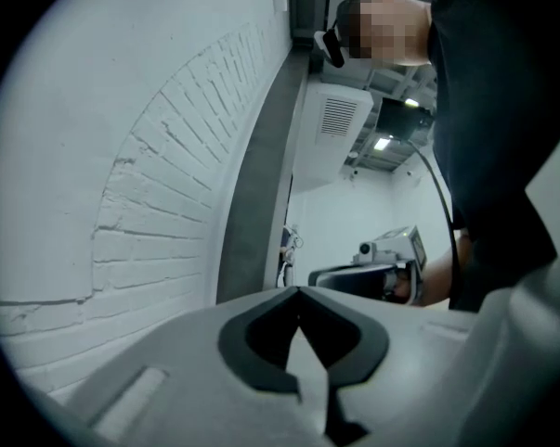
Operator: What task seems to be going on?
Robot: A person seems to be handling or setting up hand-held gripper equipment in a room.
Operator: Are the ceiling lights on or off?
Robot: They are on
Operator: Compute the norm of the vector from the spot at pixel <395, 179> to the spot at pixel <397, 162>. Give it in m.
Robot: ~0.5 metres
Operator: Do you think the spot at pixel <379, 227> or the brick wall @ <165, 197> is closer to the camera?
Robot: The brick wall @ <165, 197>
Operator: Let me know the depth of the spot at pixel <181, 277>. Give it in m.
Robot: ~0.4 metres
Operator: Distance between the brick wall @ <165, 197> and the spot at pixel <252, 160> please
Give it in m.
Robot: ~0.4 metres
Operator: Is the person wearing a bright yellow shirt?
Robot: No, it is dark
